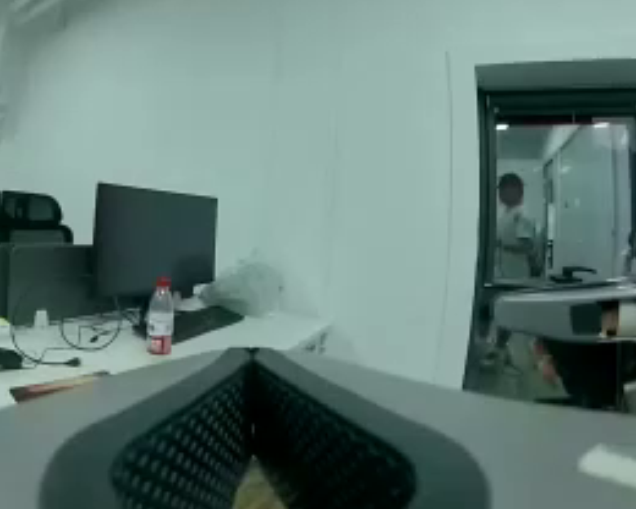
Quick one: the surface at (69, 123) or the surface at (204, 18), which is farther out from the camera?
the surface at (69, 123)
Quick one: the surface at (133, 20) or the surface at (258, 221), which is farther out from the camera?
the surface at (133, 20)
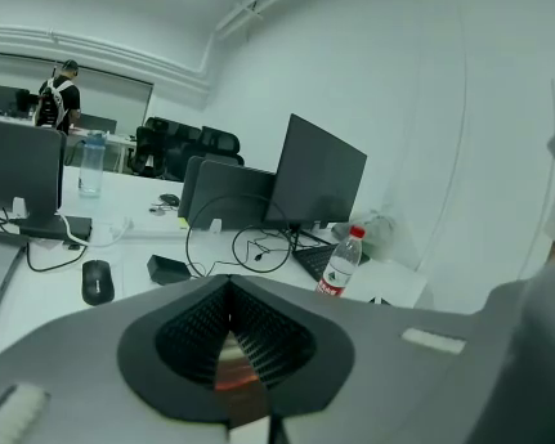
Quick one: the surface at (340, 231) or the surface at (219, 232), which is farther out from the camera?
the surface at (340, 231)
Quick one: the surface at (289, 86) or the surface at (349, 89), which is farther out from the camera?
the surface at (289, 86)
